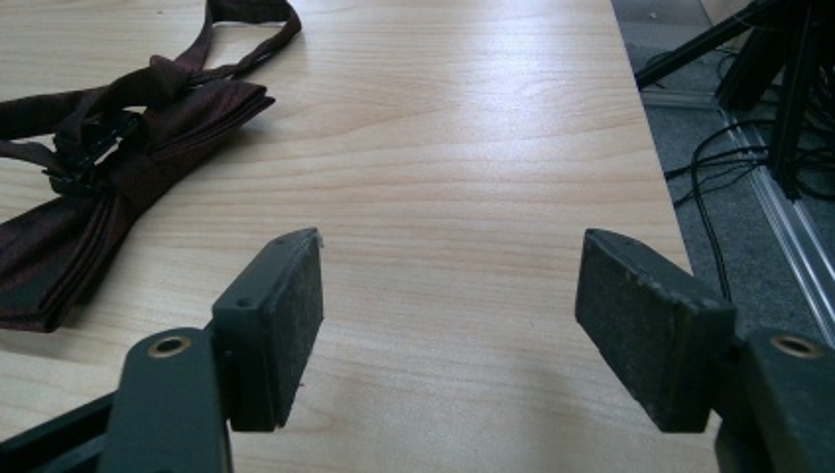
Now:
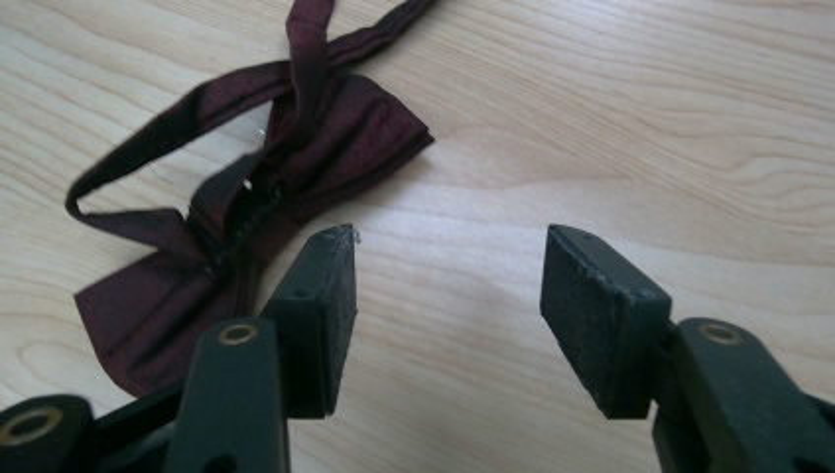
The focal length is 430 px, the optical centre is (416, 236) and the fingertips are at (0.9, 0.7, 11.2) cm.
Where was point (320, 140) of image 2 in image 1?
[180, 110]
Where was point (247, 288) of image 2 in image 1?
[110, 221]
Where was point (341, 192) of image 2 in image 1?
[197, 138]
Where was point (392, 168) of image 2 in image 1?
[243, 122]
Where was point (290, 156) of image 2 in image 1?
[152, 116]
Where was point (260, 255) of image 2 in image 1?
[127, 193]
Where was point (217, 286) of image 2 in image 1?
[80, 218]
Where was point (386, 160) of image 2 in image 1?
[236, 115]
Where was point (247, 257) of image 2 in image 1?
[111, 188]
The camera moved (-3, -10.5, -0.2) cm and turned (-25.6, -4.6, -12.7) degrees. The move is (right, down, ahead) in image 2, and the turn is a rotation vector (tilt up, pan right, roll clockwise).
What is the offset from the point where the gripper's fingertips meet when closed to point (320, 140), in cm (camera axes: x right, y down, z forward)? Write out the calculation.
Same point in image 1: (180, 110)
Lens distortion: small
Without the rotation = (180, 110) rotated by (25.6, 4.6, 12.7) degrees = (224, -203)
Parallax in y = -203 - 140 = -343 px
Pixels from centre = -203 - 236 = -439 px
Depth = (focal length * move down - pixels from centre * move ahead) / parallax = (430 * (-10.5) - (-439) * (-0.2)) / (-343) = (-4515 - 87.8) / (-343) = -4602.8 / (-343) = 13.4 cm
Right of the camera = (x - centre x) * depth / focal length = (320 - 416) * 13.4 / 430 = -3.0 cm
Down from the camera = (y - centre y) * depth / focal length = (140 - 236) * 13.4 / 430 = -3.0 cm
From the fingertips = (right, down, depth) - fingertips = (-3.0, -3.0, 13.4) - (0.9, 0.7, 11.2) = (-3.9, -3.7, 2.2) cm
Between the fingers? no
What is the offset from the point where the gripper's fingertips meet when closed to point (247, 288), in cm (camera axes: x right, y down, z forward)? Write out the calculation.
Same point in image 1: (110, 221)
Lens distortion: small
Without the rotation = (110, 221) rotated by (25.6, 4.6, 12.7) degrees = (150, -56)
Parallax in y = -56 - 288 = -344 px
Pixels from centre = -56 - 236 = -292 px
Depth = (focal length * move down - pixels from centre * move ahead) / parallax = (430 * (-10.5) - (-292) * (-0.2)) / (-344) = (-4515 - 58.4) / (-344) = -4573.4 / (-344) = 13.3 cm
Right of the camera = (x - centre x) * depth / focal length = (247 - 416) * 13.3 / 430 = -5.2 cm
Down from the camera = (y - centre y) * depth / focal length = (288 - 236) * 13.3 / 430 = 1.6 cm
From the fingertips = (right, down, depth) - fingertips = (-5.2, 1.6, 13.3) - (0.9, 0.7, 11.2) = (-6.1, 0.9, 2.1) cm
Between the fingers? no
